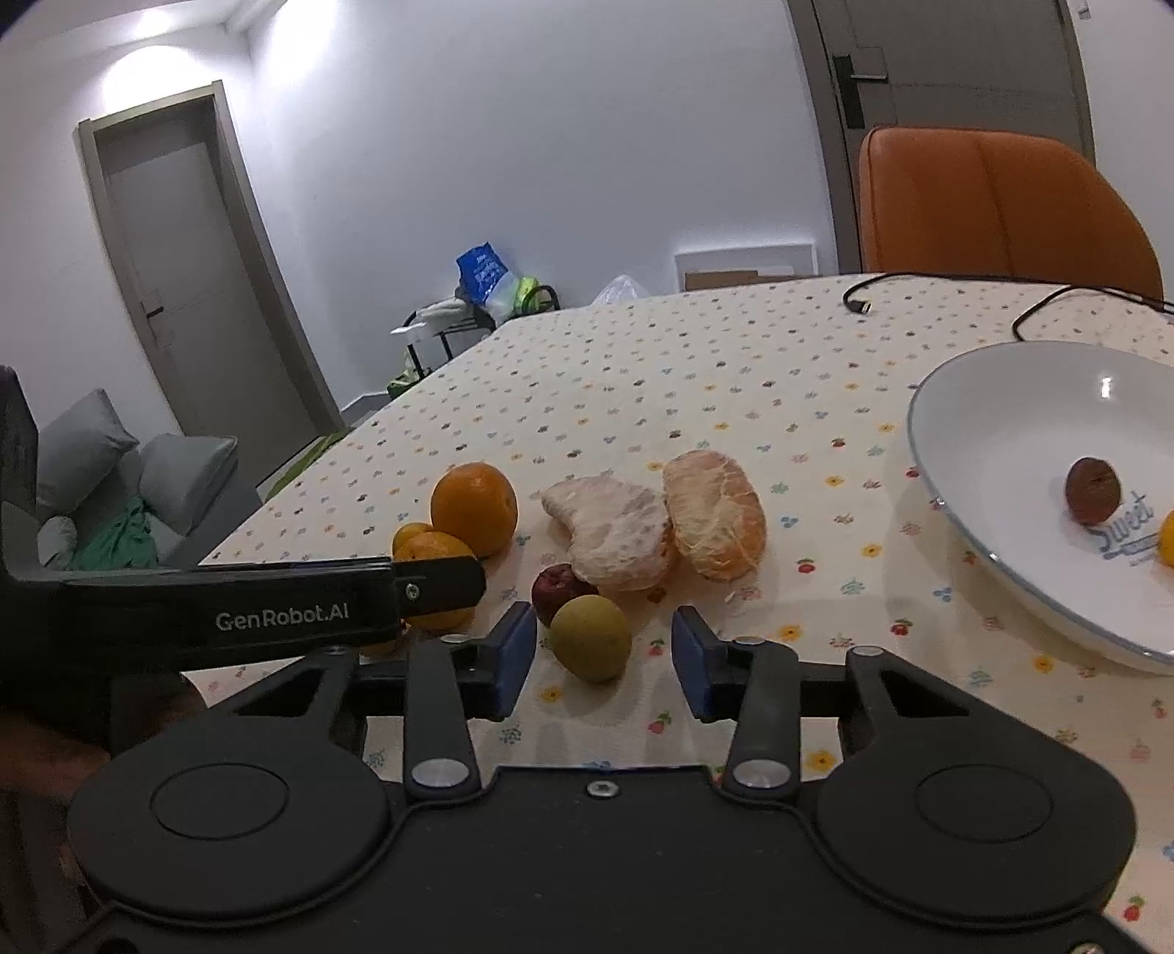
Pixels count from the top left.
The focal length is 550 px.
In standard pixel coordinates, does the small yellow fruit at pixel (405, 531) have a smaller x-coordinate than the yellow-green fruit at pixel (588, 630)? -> yes
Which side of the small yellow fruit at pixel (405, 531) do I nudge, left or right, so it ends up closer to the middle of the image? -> left
